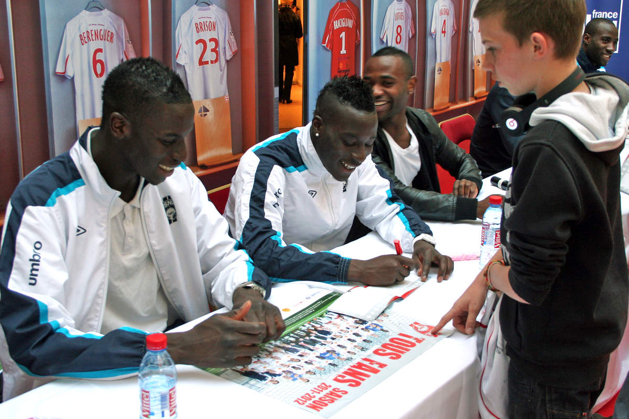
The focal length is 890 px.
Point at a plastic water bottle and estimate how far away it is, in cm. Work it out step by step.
Position in the image: (490, 229)
Edge pixels: (484, 265), (496, 195)
Size in pixels = sqrt((496 - 484)**2 + (265 - 195)**2) = 71 px
Actual size ~ 21.5 cm
Depth = focal length * actual size / size in pixels = 890 * 21.5 / 71 = 269.5 cm
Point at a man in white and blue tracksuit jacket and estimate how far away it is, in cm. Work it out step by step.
Position in the image: (324, 198)
Edge pixels: (283, 134), (381, 283)
Size in pixels = sqrt((381 - 283)**2 + (283 - 134)**2) = 178 px
Actual size ~ 54.6 cm
Depth = focal length * actual size / size in pixels = 890 * 54.6 / 178 = 273.0 cm
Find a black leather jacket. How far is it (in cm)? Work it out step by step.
Position in the image: (427, 172)
Edge pixels: (406, 109), (463, 219)
Size in pixels = sqrt((463 - 406)**2 + (219 - 109)**2) = 124 px
Actual size ~ 47.4 cm
Depth = focal length * actual size / size in pixels = 890 * 47.4 / 124 = 340.2 cm
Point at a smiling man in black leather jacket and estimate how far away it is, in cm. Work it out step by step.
Position in the image: (418, 145)
Edge pixels: (371, 56), (456, 218)
Size in pixels = sqrt((456 - 371)**2 + (218 - 56)**2) = 183 px
Actual size ~ 68.2 cm
Depth = focal length * actual size / size in pixels = 890 * 68.2 / 183 = 331.7 cm
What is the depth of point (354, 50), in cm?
451.4
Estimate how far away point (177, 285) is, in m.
2.432
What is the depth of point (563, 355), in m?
1.979
